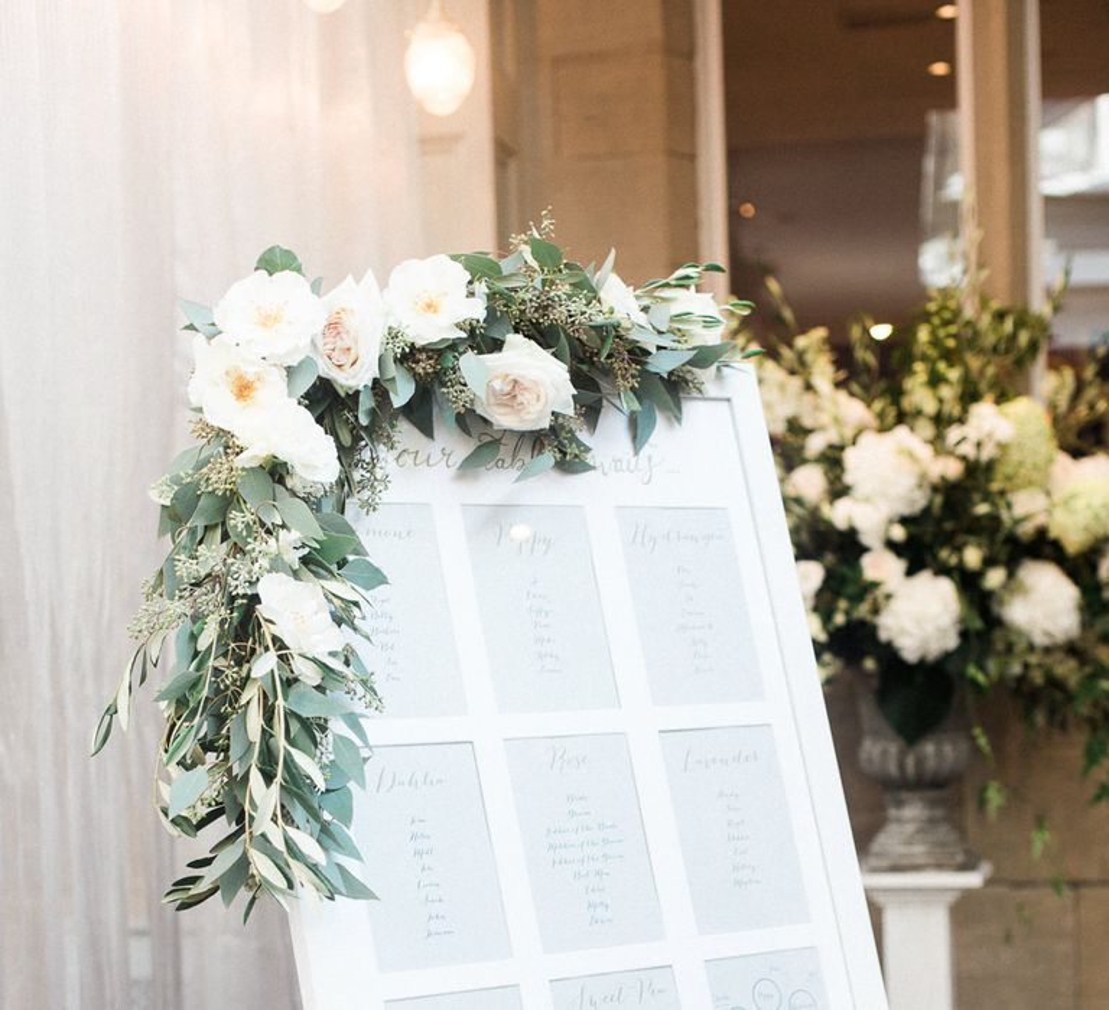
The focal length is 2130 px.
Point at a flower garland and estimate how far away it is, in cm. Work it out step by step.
Pixel: (295, 494)
Opposite edges: (168, 898), (543, 228)
Size in pixels = √((543 − 168)² + (898 − 228)²) = 768 px
True size ≈ 66.3 cm
Distance from the camera = focal length × true size ÷ size in pixels = 2130 × 66.3 ÷ 768 = 183.9 cm
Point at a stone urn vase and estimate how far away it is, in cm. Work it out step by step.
Pixel: (914, 789)
Opposite edges: (867, 678), (927, 869)
Size in pixels = √((927 − 867)² + (869 − 678)²) = 200 px
True size ≈ 29.1 cm
Distance from the camera = focal length × true size ÷ size in pixels = 2130 × 29.1 ÷ 200 = 309.9 cm
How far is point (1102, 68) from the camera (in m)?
3.59
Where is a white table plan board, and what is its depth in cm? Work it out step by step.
Pixel: (594, 743)
Opposite edges: (585, 1007), (611, 414)
Size in pixels = √((611 − 585)² + (1007 − 414)²) = 594 px
True size ≈ 55.5 cm
Distance from the camera = focal length × true size ÷ size in pixels = 2130 × 55.5 ÷ 594 = 199.0 cm
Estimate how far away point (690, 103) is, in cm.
372.5
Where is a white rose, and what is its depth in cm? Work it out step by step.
Pixel: (351, 334)
Opposite edges: (342, 390), (367, 270)
Size in pixels = √((367 − 342)² + (390 − 270)²) = 123 px
True size ≈ 10.9 cm
Distance from the camera = focal length × true size ÷ size in pixels = 2130 × 10.9 ÷ 123 = 188.8 cm
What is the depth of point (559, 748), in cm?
197.0
